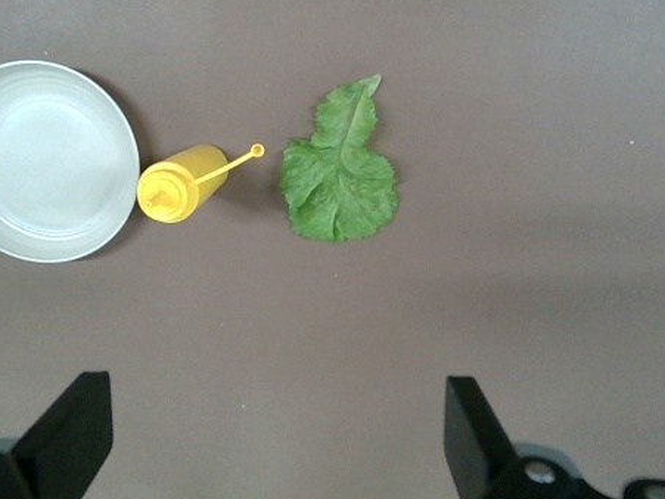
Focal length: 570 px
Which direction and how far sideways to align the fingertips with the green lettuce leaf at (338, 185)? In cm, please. 3.2 centimeters to the right
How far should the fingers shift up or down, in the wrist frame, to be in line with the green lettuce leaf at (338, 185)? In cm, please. 1.0 centimeters up
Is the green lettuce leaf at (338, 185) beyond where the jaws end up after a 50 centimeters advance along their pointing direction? no
